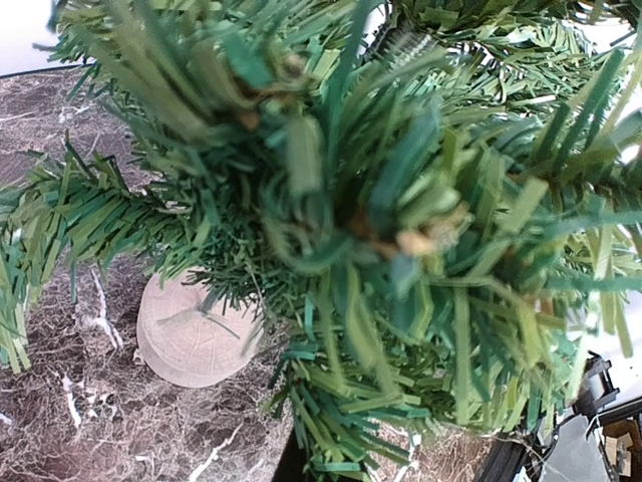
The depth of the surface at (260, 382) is 28.0 cm.
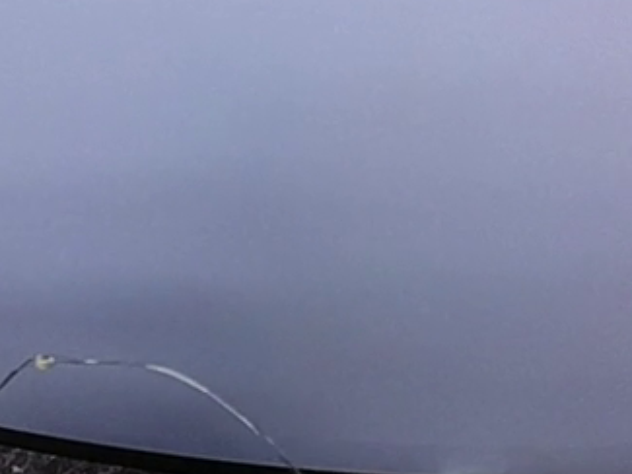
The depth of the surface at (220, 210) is 48.2 cm.
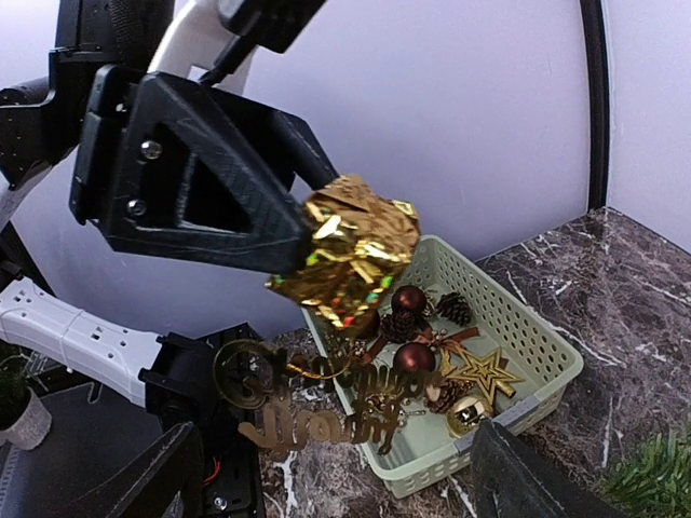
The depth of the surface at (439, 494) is 28.7 cm.
